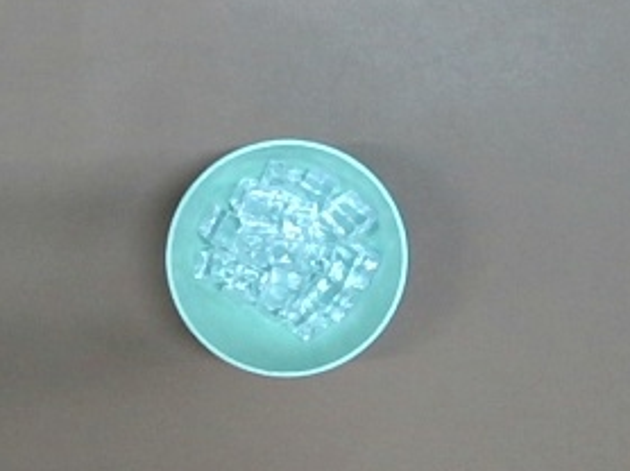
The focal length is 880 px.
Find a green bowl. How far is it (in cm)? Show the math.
Location: (239, 334)
Opposite edges: (202, 173), (370, 341)
Apparent span = √((370 − 202)² + (341 − 173)²) = 238 px
Real span ≈ 13.5 cm
Distance = focal length × real span / apparent span = 880 × 13.5 / 238 = 49.9 cm
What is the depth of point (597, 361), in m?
0.55
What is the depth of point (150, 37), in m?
0.52
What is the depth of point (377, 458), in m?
0.56
